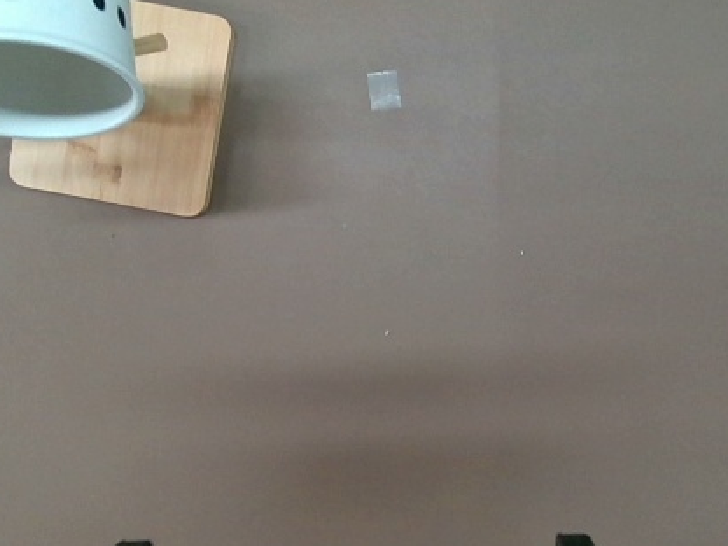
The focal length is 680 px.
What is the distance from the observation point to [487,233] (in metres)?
0.55

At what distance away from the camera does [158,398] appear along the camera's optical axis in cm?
57.9

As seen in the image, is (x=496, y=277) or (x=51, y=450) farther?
(x=51, y=450)

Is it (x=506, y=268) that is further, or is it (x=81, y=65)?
(x=506, y=268)

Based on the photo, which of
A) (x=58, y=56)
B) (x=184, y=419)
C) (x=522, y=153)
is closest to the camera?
(x=58, y=56)

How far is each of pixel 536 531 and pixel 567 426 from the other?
0.10m

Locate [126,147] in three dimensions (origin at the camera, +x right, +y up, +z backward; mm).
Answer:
(-190, 100, -559)

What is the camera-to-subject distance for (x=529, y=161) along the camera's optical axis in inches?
21.40

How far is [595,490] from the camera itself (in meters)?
0.56

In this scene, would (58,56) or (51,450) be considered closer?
(58,56)

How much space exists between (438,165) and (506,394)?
19.8cm

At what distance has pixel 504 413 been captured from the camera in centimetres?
55.9

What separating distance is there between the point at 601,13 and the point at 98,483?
57.1cm

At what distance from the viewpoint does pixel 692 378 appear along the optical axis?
21.50 inches

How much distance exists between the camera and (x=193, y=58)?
55.1 centimetres

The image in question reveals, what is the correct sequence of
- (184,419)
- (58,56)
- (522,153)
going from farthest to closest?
1. (184,419)
2. (522,153)
3. (58,56)

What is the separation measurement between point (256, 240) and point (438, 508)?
0.27 meters

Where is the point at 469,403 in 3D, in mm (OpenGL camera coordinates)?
(89, -109, -561)

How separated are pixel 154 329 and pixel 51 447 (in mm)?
138

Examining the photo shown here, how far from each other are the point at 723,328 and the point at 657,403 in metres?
0.08

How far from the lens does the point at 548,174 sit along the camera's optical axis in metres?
0.54

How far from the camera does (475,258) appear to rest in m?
0.55

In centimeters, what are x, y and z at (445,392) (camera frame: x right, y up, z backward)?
(6.8, -10.0, -56.2)
